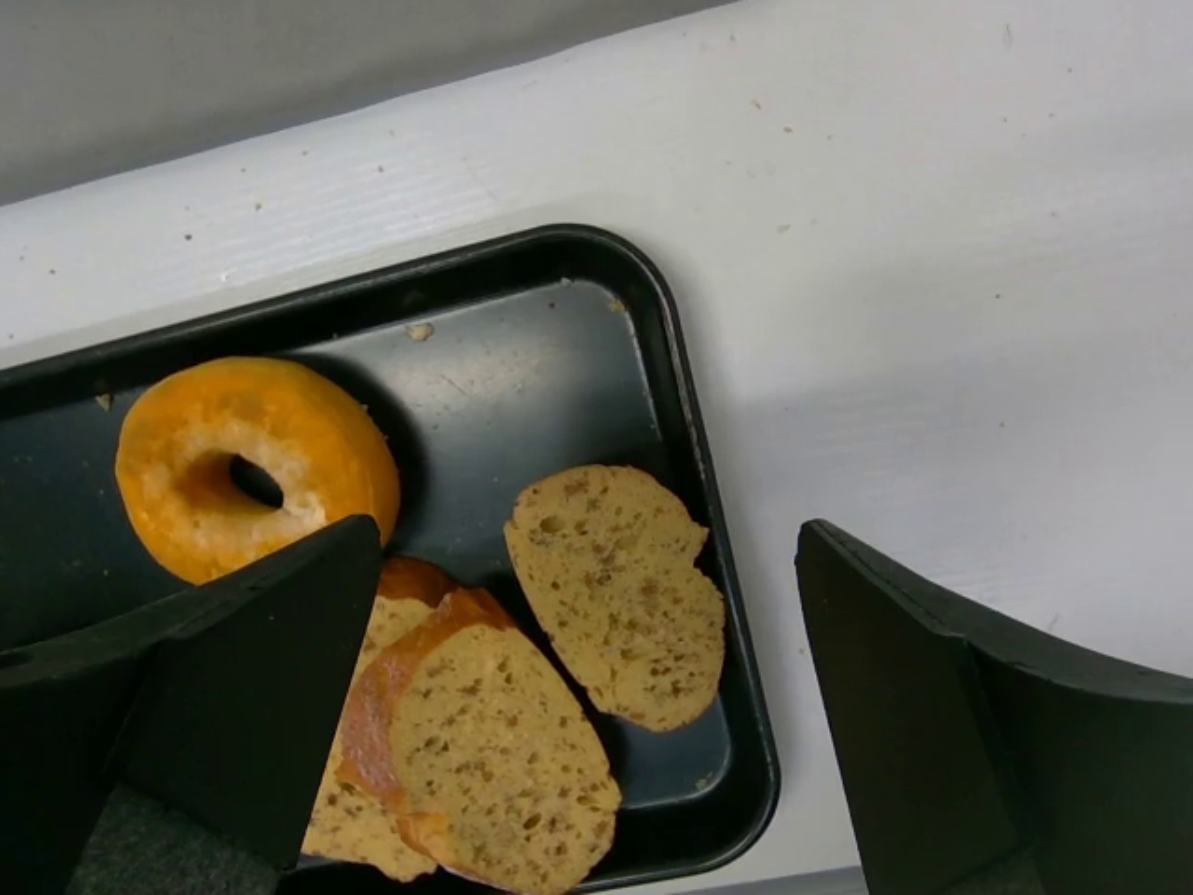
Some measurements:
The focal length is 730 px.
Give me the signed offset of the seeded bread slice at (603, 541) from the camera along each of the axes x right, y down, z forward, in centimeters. (-0.3, 3.3, 24.0)
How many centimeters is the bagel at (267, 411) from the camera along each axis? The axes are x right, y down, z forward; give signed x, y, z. (-11.5, -1.0, 24.1)
